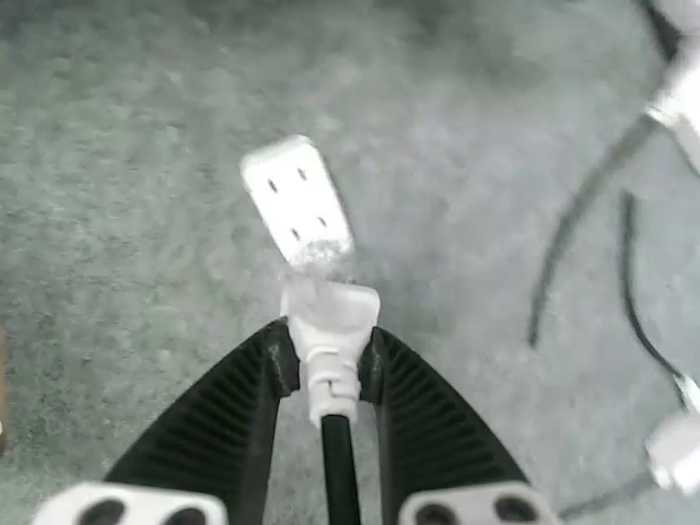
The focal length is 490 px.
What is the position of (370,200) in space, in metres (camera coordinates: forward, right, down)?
(0.222, 0.005, -0.028)

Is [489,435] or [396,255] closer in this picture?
[489,435]

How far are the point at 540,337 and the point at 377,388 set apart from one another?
183 mm

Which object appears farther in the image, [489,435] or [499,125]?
[499,125]

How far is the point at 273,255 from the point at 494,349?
0.130 m

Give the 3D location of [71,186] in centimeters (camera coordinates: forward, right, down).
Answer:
(19.3, -11.3, -3.0)

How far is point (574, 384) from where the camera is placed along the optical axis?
28.8 cm

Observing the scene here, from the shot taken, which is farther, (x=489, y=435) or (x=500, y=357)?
(x=500, y=357)

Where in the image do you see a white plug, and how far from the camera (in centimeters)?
(327,311), 12.5 centimeters

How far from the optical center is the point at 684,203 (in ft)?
0.856

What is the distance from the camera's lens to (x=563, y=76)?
222 millimetres

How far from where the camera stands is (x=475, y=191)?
231mm

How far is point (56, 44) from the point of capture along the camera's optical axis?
17.6 cm

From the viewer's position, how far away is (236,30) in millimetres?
187

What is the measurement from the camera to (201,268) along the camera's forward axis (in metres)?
0.216

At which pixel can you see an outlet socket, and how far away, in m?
(298, 201), 0.208 m

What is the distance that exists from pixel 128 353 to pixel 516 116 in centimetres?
20.5

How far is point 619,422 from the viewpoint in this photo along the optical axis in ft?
1.012

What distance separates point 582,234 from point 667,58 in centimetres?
8.9
